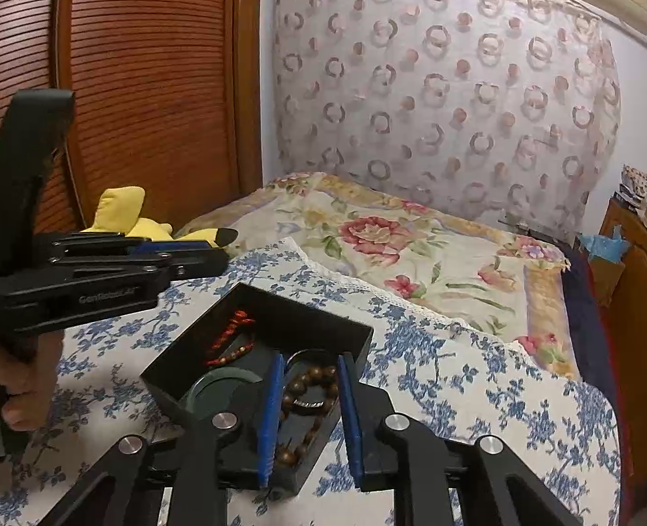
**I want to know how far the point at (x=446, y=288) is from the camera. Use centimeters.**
84.4 centimeters

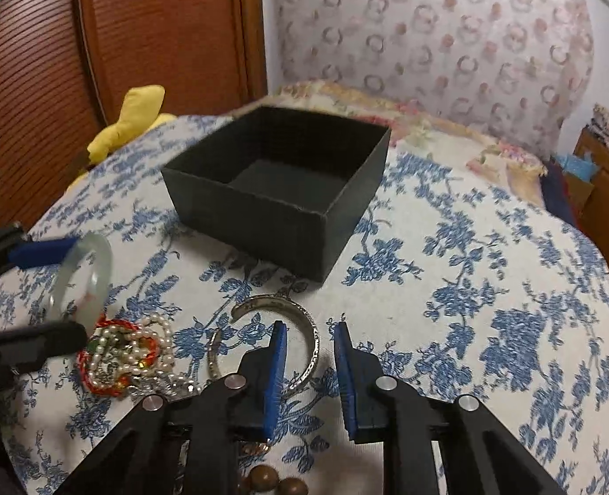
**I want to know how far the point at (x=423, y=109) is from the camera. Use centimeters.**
165.4 centimeters

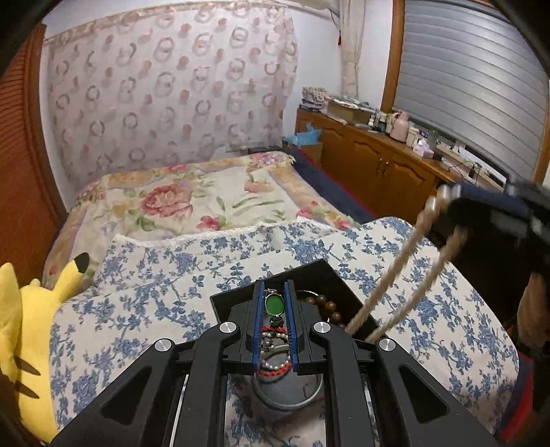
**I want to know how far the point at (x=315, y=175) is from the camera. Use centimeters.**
115.4 centimeters

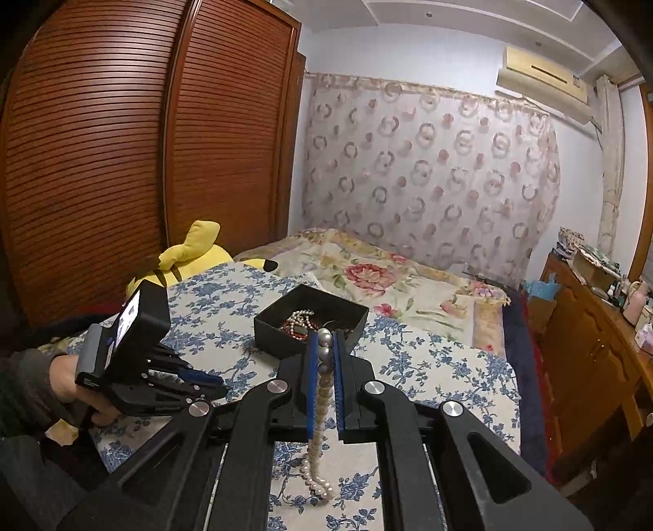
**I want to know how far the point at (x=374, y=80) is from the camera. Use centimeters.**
168.0 centimeters

